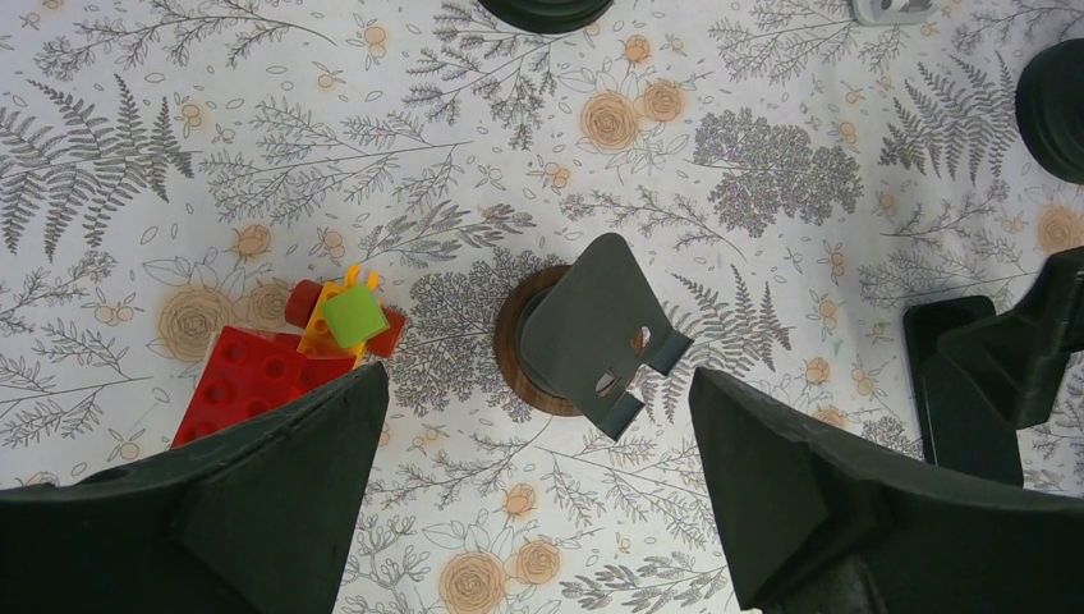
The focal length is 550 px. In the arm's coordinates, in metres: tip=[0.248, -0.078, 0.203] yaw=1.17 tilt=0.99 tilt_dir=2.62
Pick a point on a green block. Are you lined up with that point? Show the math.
Green block: pixel (352, 312)
Spot straight below the gripper: (484, 376)
Gap right in the image ≈ -0.070 m
Gap up in the image ≈ 0.031 m
Image right, in the arm's axes = (cos(yaw), sin(yaw)) = (cos(1.17), sin(1.17)) = (0.390, 0.921)
Image up, in the arm's axes = (-sin(yaw), cos(yaw)) = (-0.921, 0.390)
Move = gap right · image right + gap up · image up = -0.070 · (0.390, 0.921) + 0.031 · (-0.921, 0.390) = (-0.056, -0.052) m
Target = tip + move = (0.248, -0.078) + (-0.056, -0.052) = (0.192, -0.130) m
Length of the move = √((-0.056)² + (-0.052)²) = 0.076 m
Lined up (within 0.02 m)? 0.076 ≥ 0.02, so no
